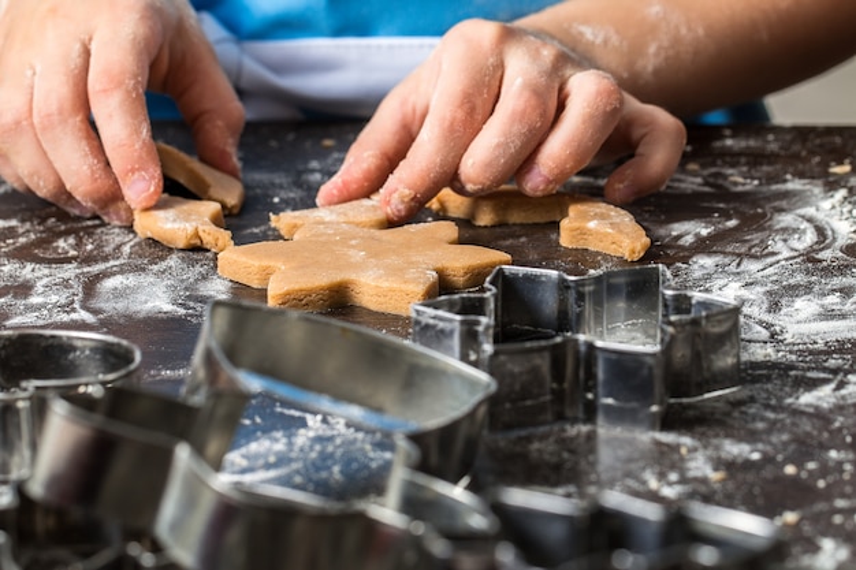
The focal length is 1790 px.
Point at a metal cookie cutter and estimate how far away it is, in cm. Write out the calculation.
Location: (587, 345)
Edges: (412, 334), (737, 353)
Size in the image = √((737 − 412)² + (353 − 334)²) = 326 px
True size ≈ 7.5 cm
Depth = focal length × true size / size in the image = 1790 × 7.5 / 326 = 41.2 cm
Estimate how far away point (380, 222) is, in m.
0.539
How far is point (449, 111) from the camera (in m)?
0.543
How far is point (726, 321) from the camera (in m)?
0.415
